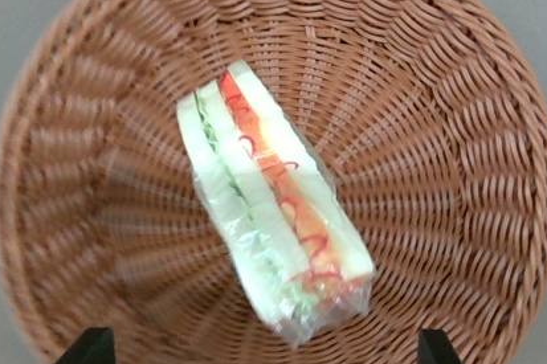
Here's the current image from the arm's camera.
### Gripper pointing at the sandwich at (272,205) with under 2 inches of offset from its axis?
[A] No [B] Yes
B

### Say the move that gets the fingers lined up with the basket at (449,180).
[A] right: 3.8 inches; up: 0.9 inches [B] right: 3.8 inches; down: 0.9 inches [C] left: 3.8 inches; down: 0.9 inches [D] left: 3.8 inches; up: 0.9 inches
A

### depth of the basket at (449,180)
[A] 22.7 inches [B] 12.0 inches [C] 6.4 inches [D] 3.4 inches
B

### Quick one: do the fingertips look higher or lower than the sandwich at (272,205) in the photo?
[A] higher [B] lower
B

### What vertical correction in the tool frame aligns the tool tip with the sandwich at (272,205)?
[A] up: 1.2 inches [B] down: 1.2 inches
A

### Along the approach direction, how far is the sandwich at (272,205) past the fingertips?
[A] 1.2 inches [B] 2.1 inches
B

